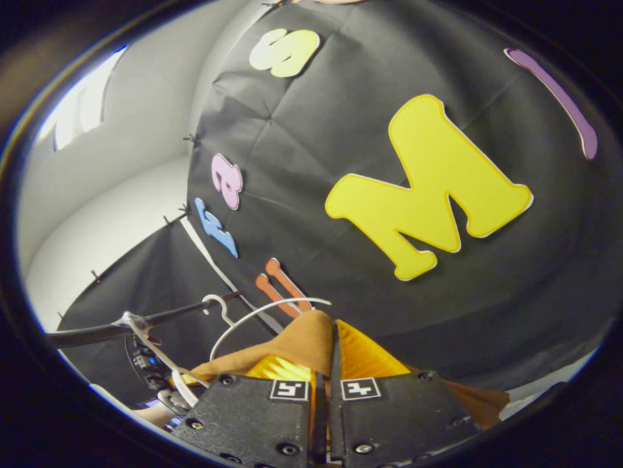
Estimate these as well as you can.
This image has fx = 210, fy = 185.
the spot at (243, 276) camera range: 953 mm
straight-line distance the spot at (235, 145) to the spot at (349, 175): 443 mm
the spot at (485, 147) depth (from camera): 218 mm
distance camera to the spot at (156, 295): 900 mm
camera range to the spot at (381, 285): 472 mm
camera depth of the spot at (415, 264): 390 mm
